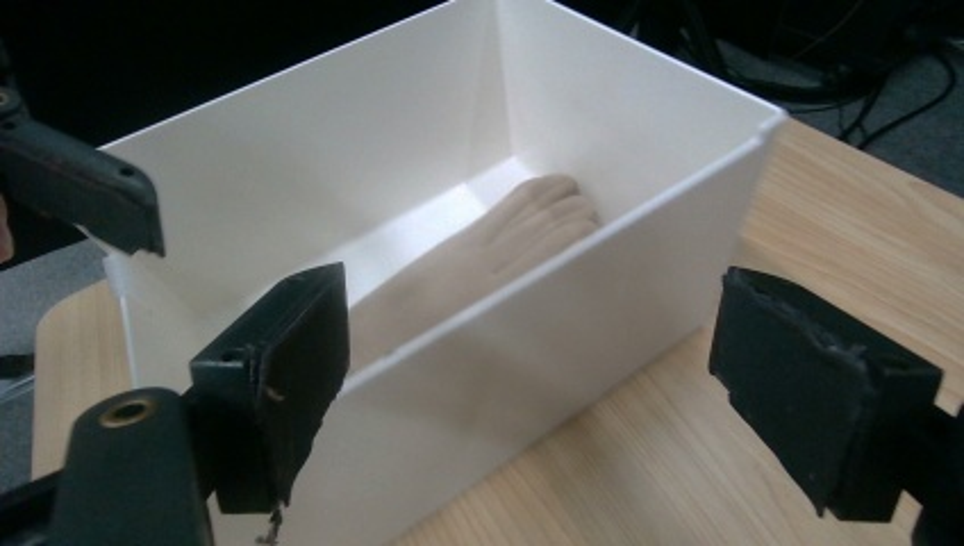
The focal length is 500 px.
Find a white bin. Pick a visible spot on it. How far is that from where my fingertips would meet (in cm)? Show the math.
Where the fingertips would meet: at (520, 301), depth ≈ 11.2 cm
White bin: at (635, 244), depth ≈ 18.4 cm
Ahead = object depth − fingertip depth = 18.4 − 11.2 = 7.2 cm
Right of the fingertips ≈ 4.9 cm
Down from the fingertips ≈ -1.7 cm
Total distance = √(ahead² + right² + down²) = √(7.2² + 4.9² + (-1.7)²) = 8.9 cm
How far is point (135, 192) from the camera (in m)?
0.12
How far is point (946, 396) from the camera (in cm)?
25.6
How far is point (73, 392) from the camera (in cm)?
32.7
